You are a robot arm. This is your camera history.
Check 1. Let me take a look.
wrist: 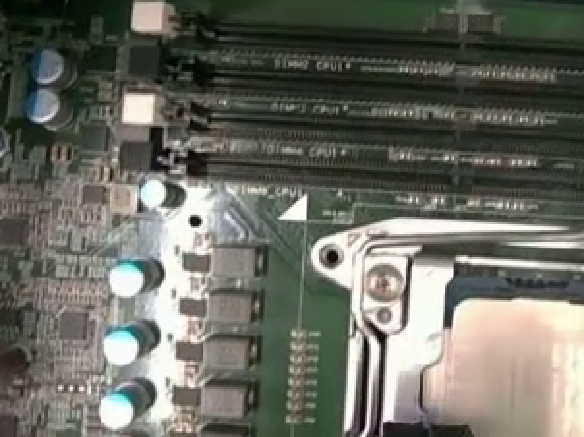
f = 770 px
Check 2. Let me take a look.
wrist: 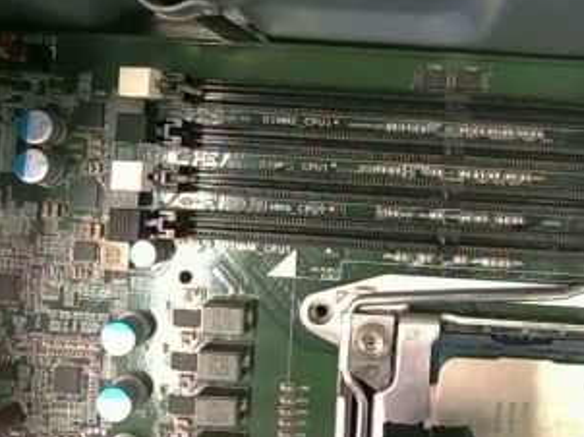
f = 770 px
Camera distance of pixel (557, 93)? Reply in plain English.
The depth is 173 millimeters.

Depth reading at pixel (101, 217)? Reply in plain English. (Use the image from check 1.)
Maybe 188 millimeters.

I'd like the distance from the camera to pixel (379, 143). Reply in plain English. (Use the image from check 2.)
About 179 millimeters from the camera.

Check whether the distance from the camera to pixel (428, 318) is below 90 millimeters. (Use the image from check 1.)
No.

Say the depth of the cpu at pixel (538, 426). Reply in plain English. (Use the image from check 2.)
Close to 171 millimeters.

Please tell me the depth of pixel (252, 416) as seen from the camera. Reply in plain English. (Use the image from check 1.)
Roughly 183 millimeters.

